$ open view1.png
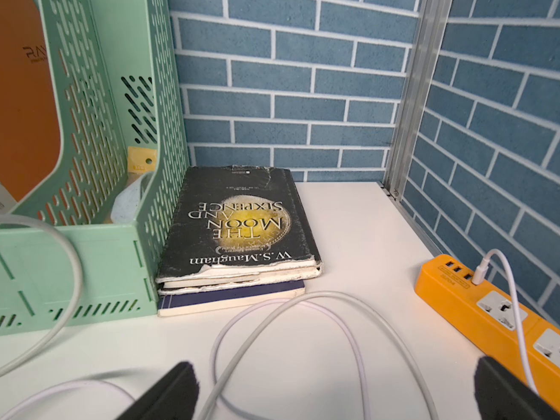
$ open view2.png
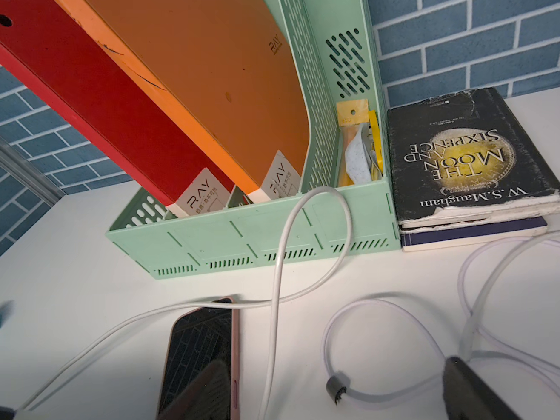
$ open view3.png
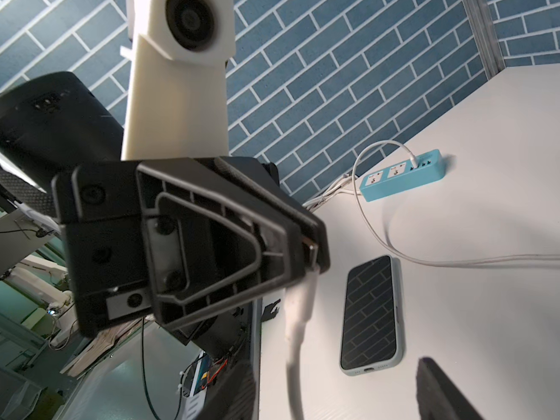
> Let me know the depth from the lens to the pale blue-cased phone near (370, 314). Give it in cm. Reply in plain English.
Approximately 32.9 centimeters.
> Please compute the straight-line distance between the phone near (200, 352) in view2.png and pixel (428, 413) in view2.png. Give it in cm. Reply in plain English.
I get 21.3 centimeters.
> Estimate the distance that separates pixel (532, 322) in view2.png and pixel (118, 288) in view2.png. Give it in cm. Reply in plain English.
Best guess: 48.8 centimeters.
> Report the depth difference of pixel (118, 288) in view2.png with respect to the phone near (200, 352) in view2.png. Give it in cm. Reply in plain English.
by 14.5 centimeters
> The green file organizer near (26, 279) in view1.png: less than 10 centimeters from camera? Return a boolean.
false
